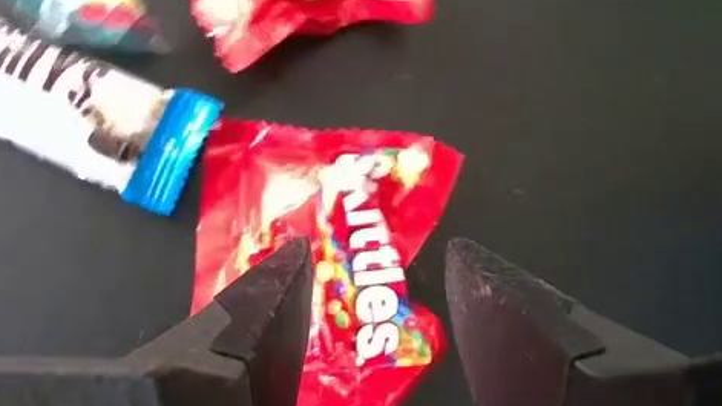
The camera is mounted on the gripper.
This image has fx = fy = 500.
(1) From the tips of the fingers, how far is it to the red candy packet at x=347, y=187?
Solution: 0.031 meters
